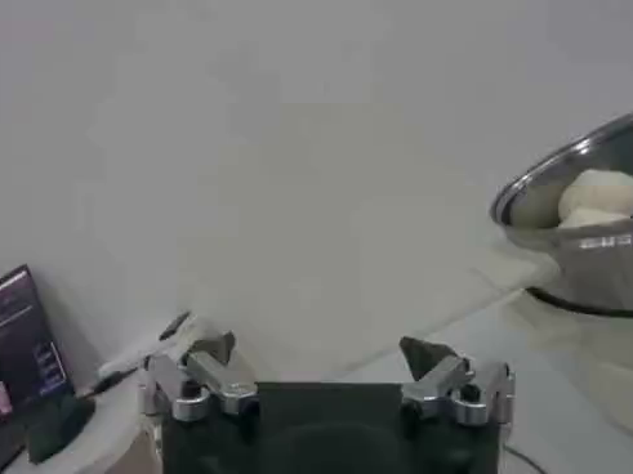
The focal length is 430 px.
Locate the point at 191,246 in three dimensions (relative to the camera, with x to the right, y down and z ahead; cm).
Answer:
(-22.6, 1.7, 76.1)

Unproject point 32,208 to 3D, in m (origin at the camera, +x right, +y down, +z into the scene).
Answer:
(-0.536, -0.055, 0.780)

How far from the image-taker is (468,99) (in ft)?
2.178

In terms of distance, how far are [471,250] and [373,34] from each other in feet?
1.243

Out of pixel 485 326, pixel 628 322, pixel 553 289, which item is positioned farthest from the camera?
pixel 485 326

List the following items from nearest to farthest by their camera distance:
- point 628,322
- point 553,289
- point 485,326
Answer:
point 628,322 → point 553,289 → point 485,326

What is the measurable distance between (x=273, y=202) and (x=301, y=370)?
1.013ft

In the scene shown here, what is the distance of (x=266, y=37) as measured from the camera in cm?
68.4

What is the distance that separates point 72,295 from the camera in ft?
2.631

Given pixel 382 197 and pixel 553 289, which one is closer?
pixel 553 289

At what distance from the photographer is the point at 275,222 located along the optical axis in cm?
73.6

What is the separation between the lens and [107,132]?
29.14 inches

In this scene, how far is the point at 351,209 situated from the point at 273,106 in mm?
213

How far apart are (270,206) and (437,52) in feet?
1.173

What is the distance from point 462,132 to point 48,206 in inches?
29.33

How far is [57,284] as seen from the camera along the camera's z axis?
80.1 cm

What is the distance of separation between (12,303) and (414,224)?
763 millimetres

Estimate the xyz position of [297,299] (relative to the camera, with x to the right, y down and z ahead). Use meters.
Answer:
(-0.035, 0.111, 0.756)

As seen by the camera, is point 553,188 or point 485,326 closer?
point 553,188

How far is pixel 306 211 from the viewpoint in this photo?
727mm

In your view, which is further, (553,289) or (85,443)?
(85,443)

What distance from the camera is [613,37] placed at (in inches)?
24.52

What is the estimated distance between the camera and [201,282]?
77.0cm
